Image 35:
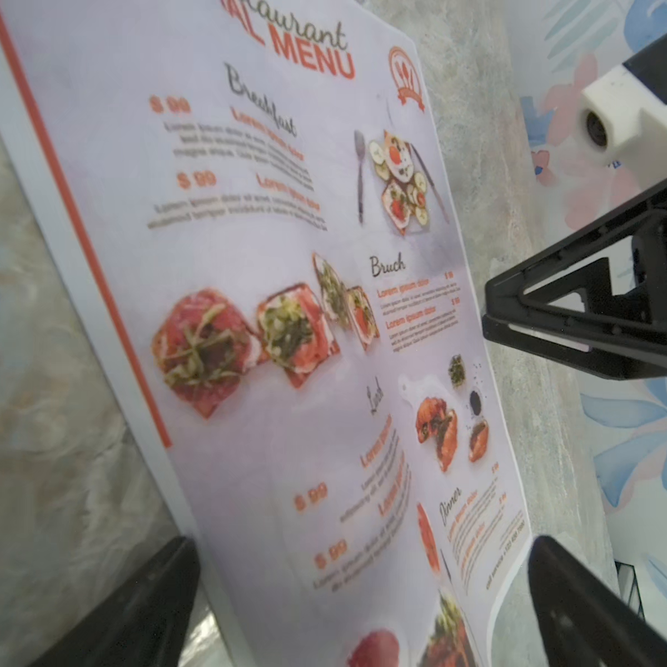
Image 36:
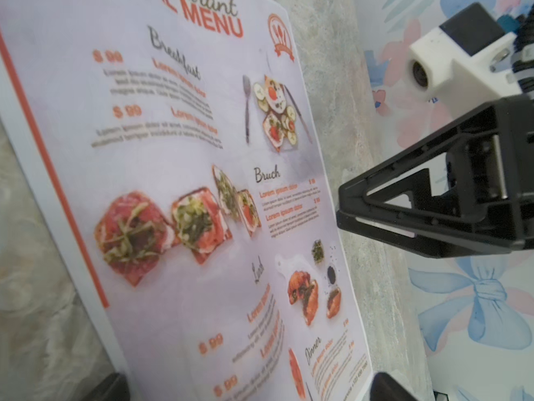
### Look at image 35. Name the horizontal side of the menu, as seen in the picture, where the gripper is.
right

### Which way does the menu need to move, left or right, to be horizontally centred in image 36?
right

